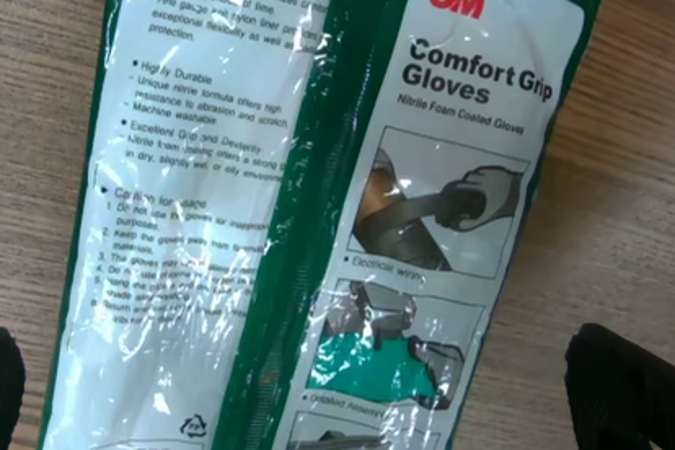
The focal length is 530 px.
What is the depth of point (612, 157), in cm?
17.6
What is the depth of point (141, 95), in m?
0.136
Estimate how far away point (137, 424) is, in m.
0.160
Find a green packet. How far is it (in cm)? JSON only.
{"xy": [352, 12], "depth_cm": 13.9}
